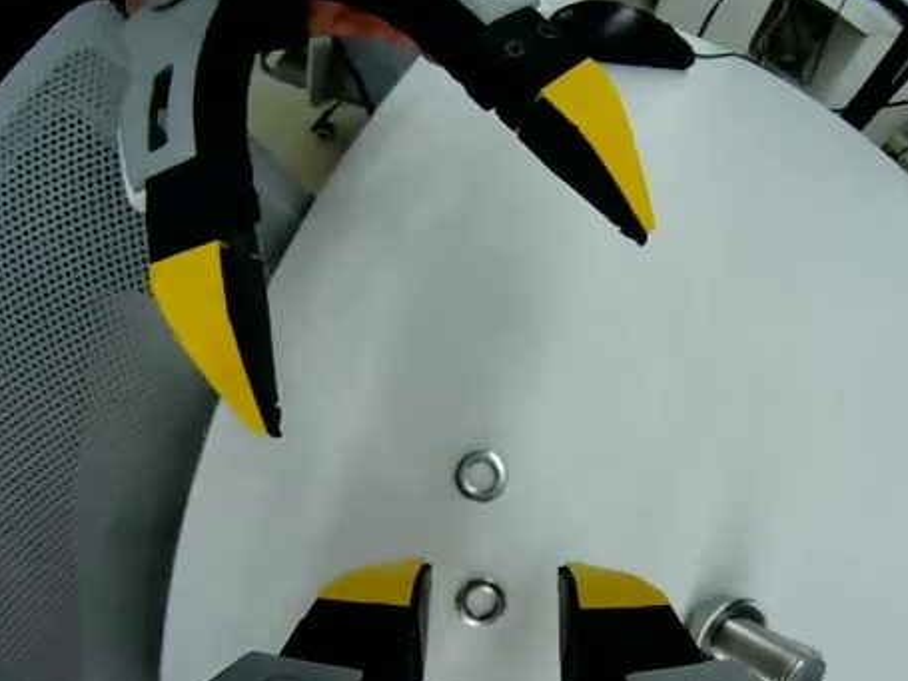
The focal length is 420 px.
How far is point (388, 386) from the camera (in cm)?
16.2
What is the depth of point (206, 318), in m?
0.080
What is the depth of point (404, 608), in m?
0.083
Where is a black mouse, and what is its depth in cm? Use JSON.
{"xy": [613, 32], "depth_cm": 19.3}
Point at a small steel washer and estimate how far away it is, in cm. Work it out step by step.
Position in the image: (481, 458)
Endpoints: (462, 457), (499, 494)
Size in pixels = √((499 - 462)² + (494 - 457)²) = 52 px
Physical size ≈ 1.9 cm
Depth = focal length · physical size / size in pixels = 420 · 1.9 / 52 = 15.3 cm
